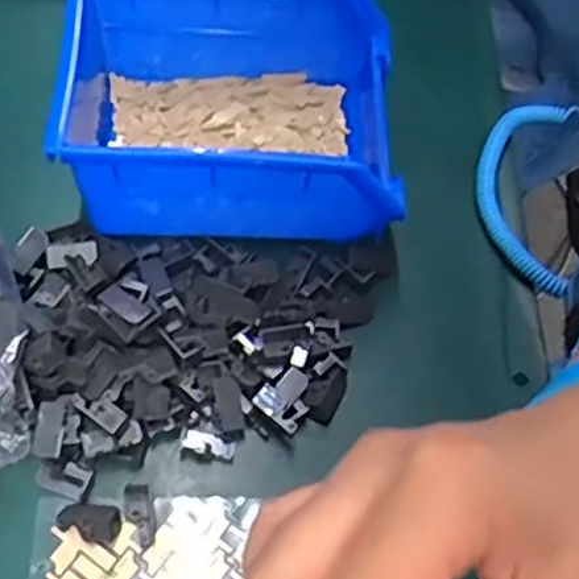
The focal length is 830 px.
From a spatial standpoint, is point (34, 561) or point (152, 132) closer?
point (34, 561)

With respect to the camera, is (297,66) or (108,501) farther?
(297,66)

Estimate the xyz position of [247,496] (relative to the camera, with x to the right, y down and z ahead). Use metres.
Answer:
(-0.017, 0.082, 0.321)

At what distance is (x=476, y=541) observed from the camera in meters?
0.17

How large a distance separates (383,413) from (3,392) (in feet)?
0.49

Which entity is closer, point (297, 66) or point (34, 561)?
point (34, 561)

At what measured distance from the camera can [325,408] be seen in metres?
0.33

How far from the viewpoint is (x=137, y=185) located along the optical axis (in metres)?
0.33

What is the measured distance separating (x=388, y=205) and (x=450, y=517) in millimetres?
184

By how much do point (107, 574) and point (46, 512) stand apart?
3.3 centimetres

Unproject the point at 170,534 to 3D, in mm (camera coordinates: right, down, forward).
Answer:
(-45, 93, 308)

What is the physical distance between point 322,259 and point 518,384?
0.324 feet

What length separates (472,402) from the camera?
343 mm

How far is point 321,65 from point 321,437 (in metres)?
0.18

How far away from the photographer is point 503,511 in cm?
17.1

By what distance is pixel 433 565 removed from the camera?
0.17 metres

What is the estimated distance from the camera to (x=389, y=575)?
0.17 m

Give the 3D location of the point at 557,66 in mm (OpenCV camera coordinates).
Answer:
(220, -181, 689)

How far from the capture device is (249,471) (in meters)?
0.33

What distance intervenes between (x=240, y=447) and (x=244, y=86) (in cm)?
17.8

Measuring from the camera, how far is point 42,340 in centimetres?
31.6
